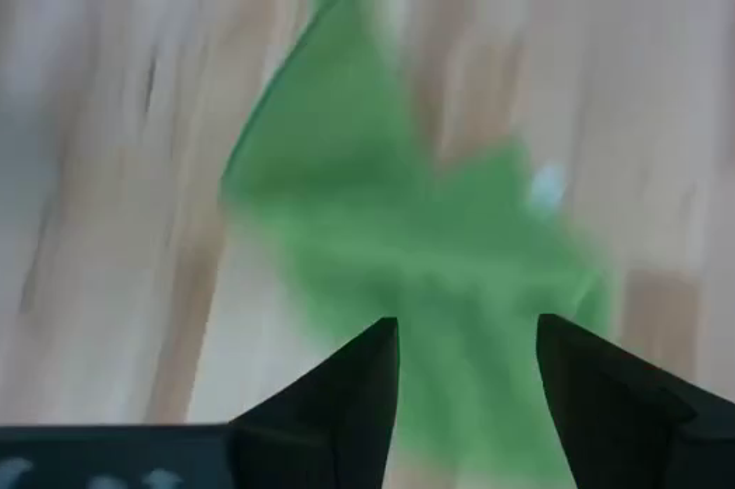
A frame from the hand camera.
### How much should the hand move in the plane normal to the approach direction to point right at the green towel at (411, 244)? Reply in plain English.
To line the gripper up with the green towel at (411, 244) in its own frame, it should move 0.7 in left and 1.5 in down.

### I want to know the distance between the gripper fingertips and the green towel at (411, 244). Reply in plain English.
The separation between the fingertips and the green towel at (411, 244) measures 7.5 in.

